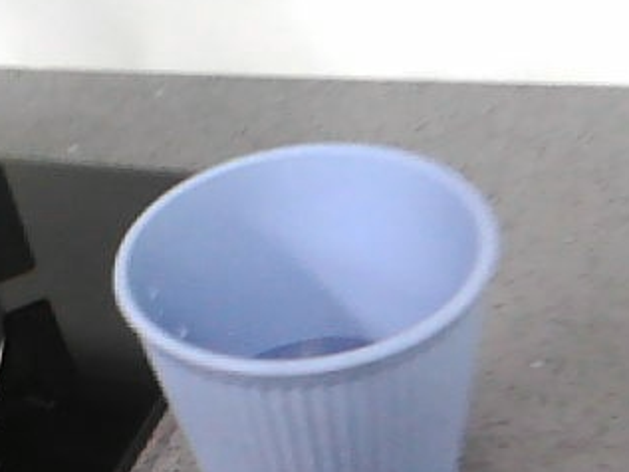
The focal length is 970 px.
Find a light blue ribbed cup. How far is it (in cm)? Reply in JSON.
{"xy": [300, 286], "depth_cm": 25.6}
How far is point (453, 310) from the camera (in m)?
0.187
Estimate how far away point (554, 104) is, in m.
0.428
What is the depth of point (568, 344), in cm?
32.5
